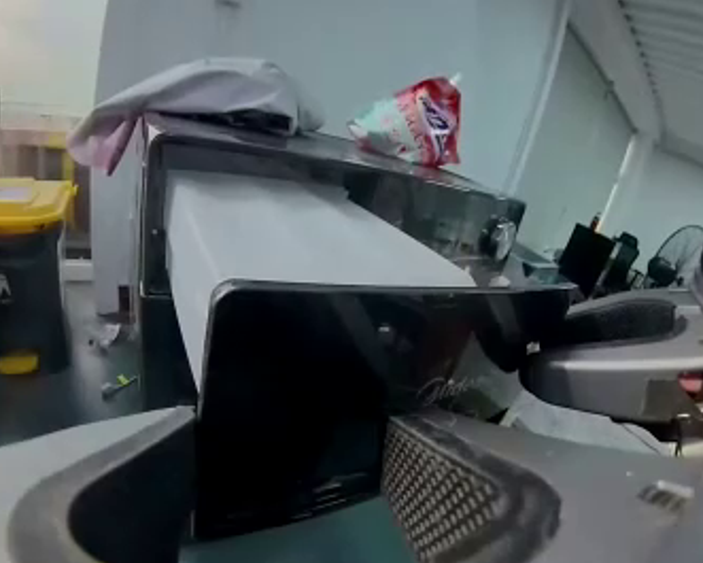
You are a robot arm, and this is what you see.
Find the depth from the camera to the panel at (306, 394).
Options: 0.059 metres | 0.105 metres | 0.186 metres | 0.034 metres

0.105 metres

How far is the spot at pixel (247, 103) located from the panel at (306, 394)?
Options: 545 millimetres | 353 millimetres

353 millimetres

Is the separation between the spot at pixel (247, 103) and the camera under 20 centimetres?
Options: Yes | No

No

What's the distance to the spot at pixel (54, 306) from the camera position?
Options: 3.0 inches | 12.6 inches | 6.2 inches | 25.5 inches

25.5 inches

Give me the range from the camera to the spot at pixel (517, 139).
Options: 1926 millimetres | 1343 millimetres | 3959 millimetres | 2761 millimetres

1926 millimetres

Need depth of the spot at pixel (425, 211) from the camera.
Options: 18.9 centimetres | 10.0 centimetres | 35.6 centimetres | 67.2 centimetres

35.6 centimetres

